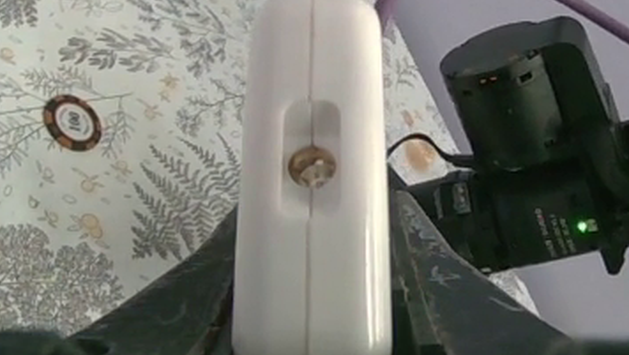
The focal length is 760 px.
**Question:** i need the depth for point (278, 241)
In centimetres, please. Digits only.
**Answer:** 8.7

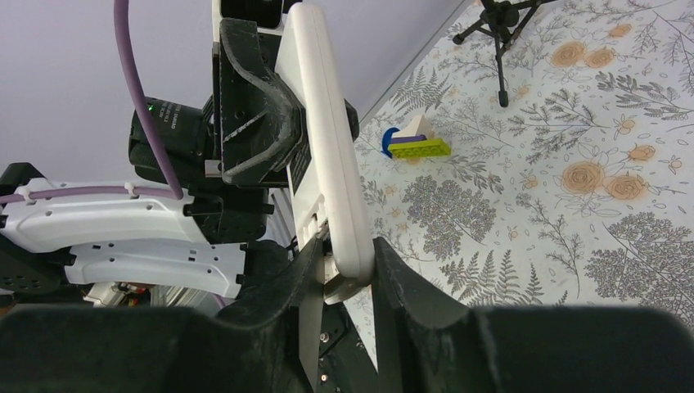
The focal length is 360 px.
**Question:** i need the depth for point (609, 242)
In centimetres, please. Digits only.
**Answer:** 34.0

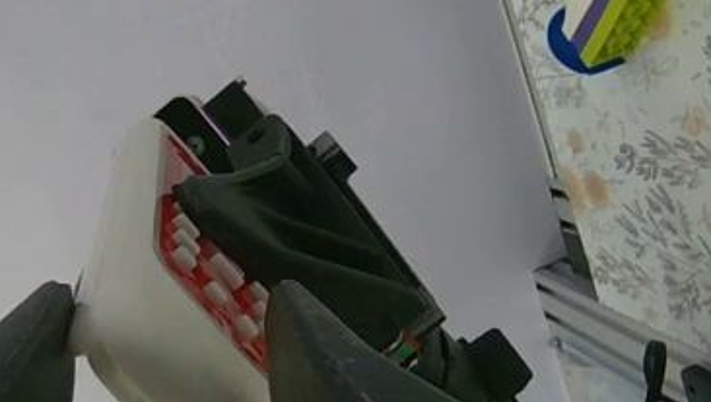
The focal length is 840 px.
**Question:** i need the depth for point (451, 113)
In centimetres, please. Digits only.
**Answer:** 78.4

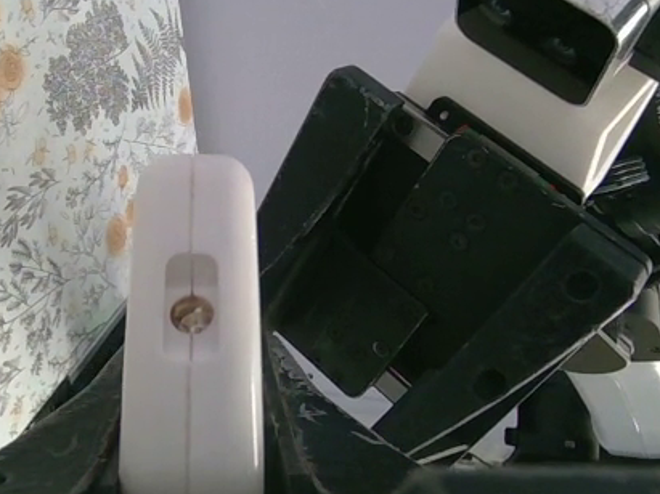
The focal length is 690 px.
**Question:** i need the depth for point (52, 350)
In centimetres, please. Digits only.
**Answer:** 50.7

